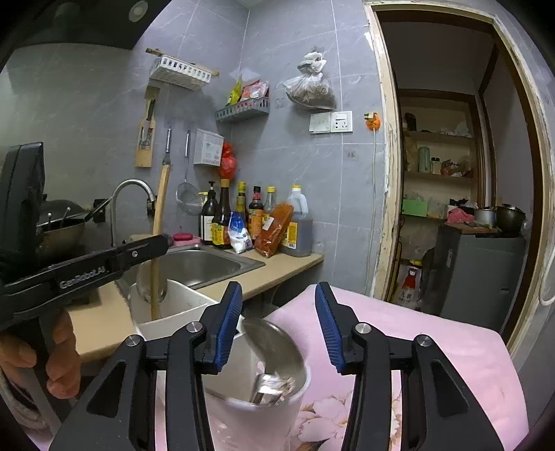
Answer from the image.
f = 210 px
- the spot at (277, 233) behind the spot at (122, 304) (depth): 16.1 inches
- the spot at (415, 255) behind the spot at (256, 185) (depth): 24.5 inches
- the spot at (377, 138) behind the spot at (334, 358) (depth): 21.9 inches
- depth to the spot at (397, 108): 23.1 inches
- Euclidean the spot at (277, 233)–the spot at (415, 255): 58.5 inches
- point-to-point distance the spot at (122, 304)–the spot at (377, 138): 33.9 inches
